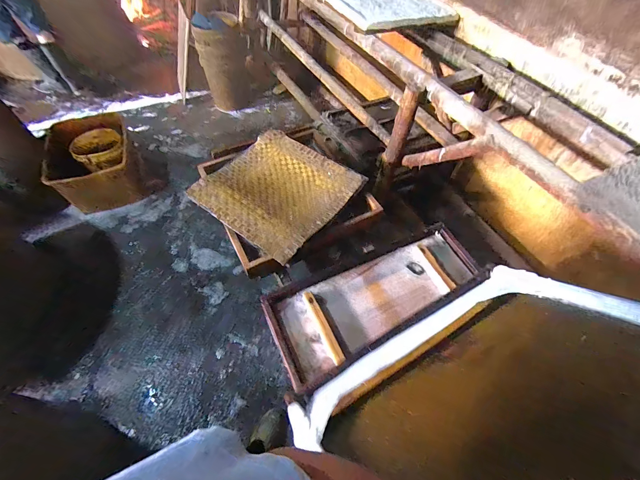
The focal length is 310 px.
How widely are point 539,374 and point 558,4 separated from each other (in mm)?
1286

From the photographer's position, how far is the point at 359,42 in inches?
54.68

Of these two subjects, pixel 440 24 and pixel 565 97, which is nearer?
pixel 565 97

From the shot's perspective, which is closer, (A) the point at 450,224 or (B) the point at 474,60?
(B) the point at 474,60

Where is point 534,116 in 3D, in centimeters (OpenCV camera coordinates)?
(79.2, -45.7, 113.7)

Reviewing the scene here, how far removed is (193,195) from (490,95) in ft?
4.301

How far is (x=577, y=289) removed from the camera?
1.899 feet

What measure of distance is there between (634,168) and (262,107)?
2.329m

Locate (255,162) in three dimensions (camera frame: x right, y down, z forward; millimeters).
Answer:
(-274, -329, 1306)

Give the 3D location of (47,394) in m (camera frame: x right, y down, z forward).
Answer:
(-1.074, 0.610, 1.213)

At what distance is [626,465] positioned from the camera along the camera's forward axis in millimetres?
348

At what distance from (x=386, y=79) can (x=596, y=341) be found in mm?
1717

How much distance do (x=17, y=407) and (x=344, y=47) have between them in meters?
2.393

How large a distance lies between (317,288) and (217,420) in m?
0.809

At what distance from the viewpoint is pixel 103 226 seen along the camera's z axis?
1.814m

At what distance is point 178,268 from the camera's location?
5.282 feet

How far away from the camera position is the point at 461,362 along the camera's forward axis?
0.520 m

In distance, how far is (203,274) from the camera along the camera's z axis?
161.5cm

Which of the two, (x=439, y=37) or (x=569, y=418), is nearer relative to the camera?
(x=569, y=418)

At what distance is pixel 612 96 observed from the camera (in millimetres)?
1027

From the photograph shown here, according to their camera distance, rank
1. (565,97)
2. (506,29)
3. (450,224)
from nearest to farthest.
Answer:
(565,97) → (506,29) → (450,224)

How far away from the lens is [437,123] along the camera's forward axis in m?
1.580

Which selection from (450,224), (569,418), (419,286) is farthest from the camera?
(450,224)
